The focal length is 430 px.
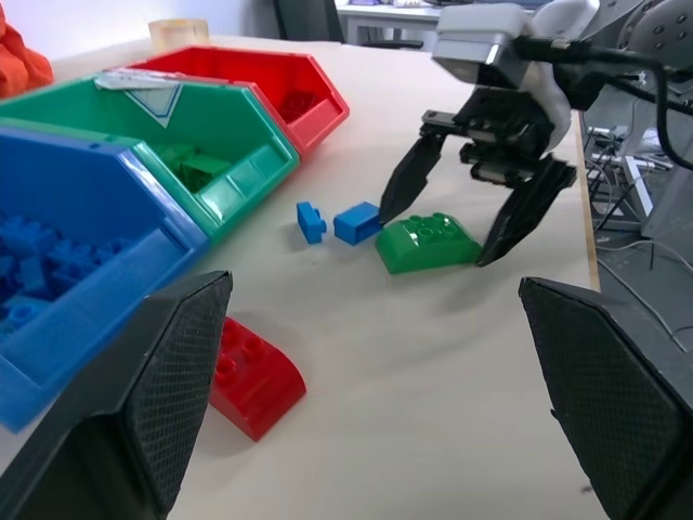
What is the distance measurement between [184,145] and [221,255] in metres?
0.11

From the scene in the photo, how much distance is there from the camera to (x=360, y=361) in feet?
0.63

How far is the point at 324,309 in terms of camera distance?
8.75 inches

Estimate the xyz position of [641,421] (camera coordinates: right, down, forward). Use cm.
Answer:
(4.3, 2.3, 6.1)

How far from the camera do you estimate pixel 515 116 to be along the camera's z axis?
23.6cm

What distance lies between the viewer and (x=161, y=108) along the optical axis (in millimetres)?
321

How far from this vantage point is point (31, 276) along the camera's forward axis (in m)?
0.22

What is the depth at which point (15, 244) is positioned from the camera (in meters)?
0.23

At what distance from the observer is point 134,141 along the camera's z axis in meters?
0.20

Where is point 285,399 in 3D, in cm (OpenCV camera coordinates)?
(-2.4, 5.4, 16.7)

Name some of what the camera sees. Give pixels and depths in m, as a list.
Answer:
- red brick (255, 379): 0.164 m

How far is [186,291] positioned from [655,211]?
1.67 meters

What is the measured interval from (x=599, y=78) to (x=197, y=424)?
25.3 cm

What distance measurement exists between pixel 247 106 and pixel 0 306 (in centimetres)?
18.2

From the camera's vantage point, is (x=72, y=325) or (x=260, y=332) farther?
(x=260, y=332)

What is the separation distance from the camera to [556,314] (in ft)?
0.28

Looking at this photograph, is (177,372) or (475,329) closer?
(177,372)
